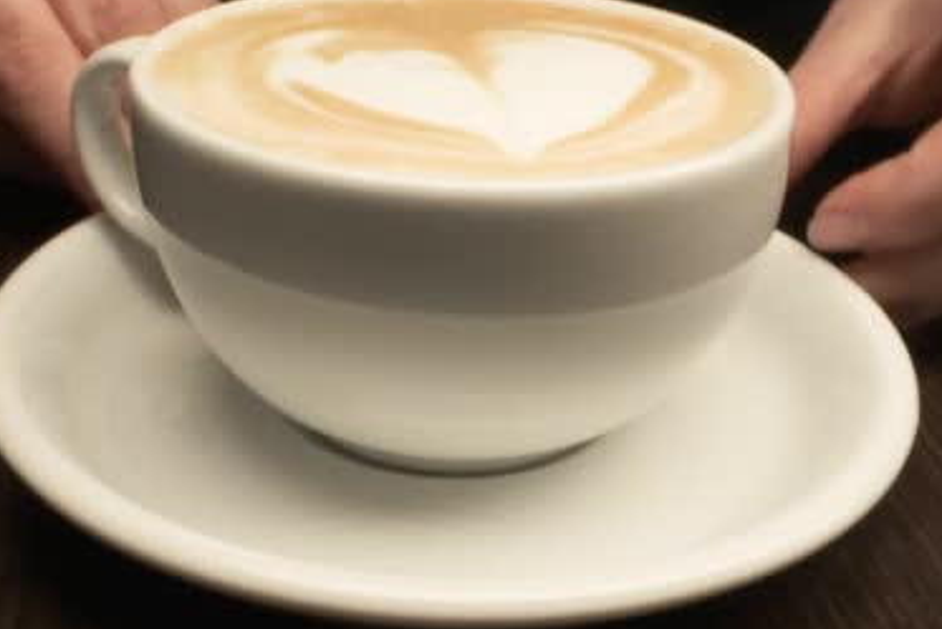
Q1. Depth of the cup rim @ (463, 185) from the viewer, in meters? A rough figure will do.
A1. Somewhere near 0.29 meters.

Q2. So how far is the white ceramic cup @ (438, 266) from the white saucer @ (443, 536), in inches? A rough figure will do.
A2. That's roughly 2 inches.

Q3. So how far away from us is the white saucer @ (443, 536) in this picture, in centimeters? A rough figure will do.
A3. Estimated at 32 centimeters.

